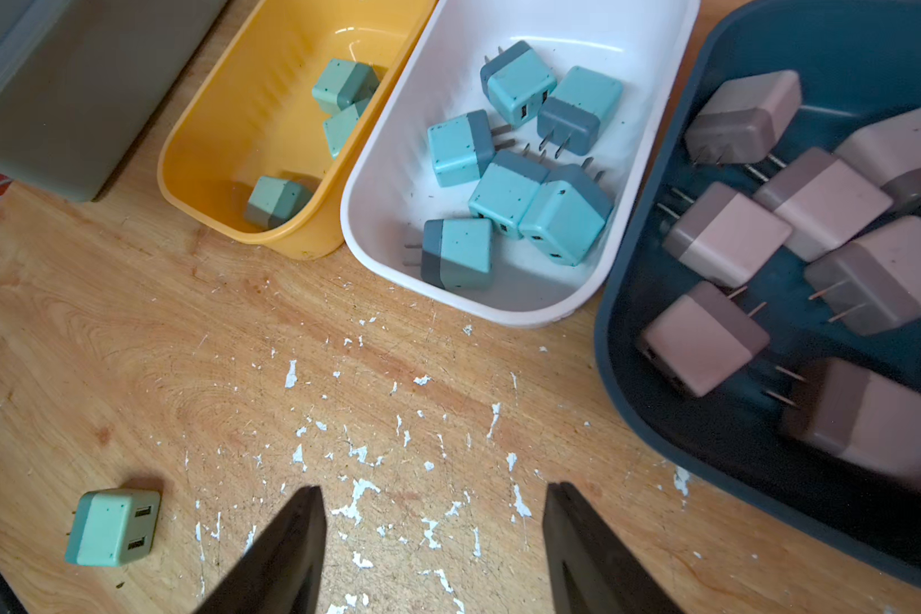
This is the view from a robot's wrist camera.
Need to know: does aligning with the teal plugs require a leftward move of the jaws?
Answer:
No.
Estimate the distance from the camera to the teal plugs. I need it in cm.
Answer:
25.1 cm.
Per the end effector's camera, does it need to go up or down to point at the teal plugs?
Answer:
Up.
